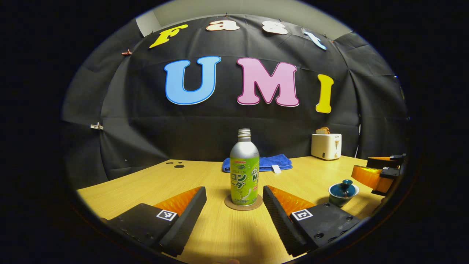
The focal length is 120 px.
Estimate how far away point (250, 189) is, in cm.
21.3
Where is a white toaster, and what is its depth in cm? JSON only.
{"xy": [326, 142], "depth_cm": 47.5}
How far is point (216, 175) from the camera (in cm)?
43.5
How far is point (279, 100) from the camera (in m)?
0.539
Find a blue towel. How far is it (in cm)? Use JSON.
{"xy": [279, 160], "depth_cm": 54.0}
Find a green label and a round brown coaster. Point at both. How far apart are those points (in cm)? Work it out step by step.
Green label: at (243, 166), depth ≈ 20.9 cm
Round brown coaster: at (242, 208), depth ≈ 20.7 cm
Gap across the image ≈ 11.6 cm
Depth gap = 20.9 − 20.7 = 0.2 cm
Total distance = √(gap across the image² + depth gap²) = √(11.6² + 0.2²) = 11.6 cm
